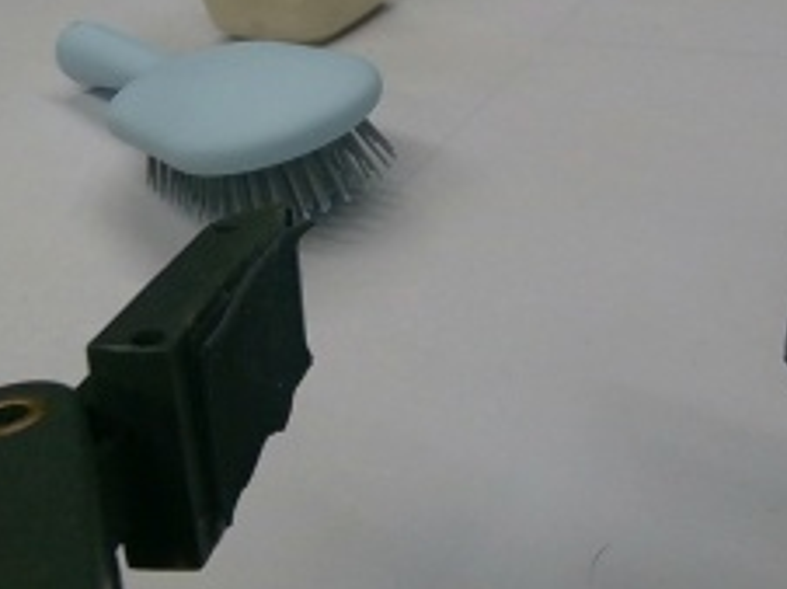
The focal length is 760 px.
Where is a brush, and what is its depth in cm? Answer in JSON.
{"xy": [245, 113], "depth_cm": 21.6}
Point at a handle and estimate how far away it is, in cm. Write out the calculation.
Pixel: (106, 57)
Edge pixels: (96, 86), (117, 34)
Span in the image = √((117 − 96)² + (86 − 34)²) = 56 px
Physical span ≈ 2.5 cm
Depth = focal length × physical span / span in the image = 760 × 2.5 / 56 = 33.9 cm
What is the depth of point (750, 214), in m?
0.223
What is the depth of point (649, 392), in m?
0.172
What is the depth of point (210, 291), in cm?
7.7
